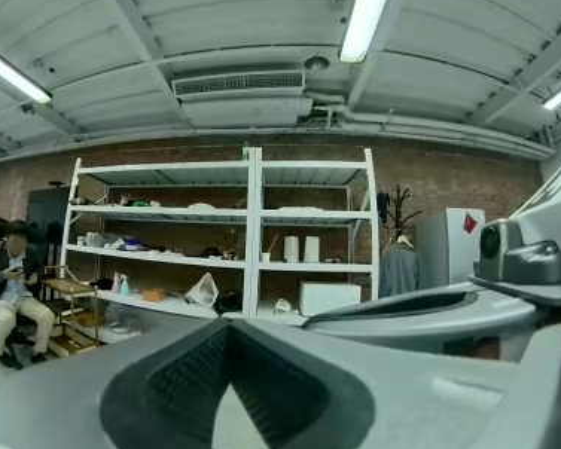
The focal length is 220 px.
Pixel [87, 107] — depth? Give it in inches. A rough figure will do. 79 in
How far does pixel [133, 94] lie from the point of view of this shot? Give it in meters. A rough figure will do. 1.98 m
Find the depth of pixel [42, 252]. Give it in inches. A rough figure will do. 68 in
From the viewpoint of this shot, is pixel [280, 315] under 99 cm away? no
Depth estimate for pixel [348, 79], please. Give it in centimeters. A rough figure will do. 210 cm
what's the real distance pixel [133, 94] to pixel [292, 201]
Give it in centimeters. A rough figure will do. 224 cm
